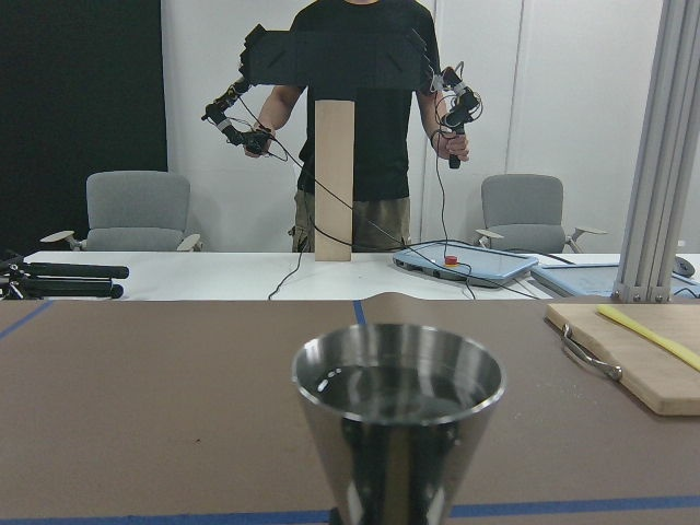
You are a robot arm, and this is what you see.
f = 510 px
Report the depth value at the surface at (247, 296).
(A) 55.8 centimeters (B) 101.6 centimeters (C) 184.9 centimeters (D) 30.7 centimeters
(B) 101.6 centimeters
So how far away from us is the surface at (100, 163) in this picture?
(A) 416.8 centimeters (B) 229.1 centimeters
(B) 229.1 centimeters
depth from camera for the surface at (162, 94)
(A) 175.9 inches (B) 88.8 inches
(B) 88.8 inches
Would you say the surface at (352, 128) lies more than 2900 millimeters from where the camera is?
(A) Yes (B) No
(B) No
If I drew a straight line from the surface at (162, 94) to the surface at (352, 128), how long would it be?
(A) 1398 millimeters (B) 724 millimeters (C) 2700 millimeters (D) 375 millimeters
(A) 1398 millimeters
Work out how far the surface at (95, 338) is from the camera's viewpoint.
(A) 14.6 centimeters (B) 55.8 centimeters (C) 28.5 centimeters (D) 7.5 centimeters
(B) 55.8 centimeters
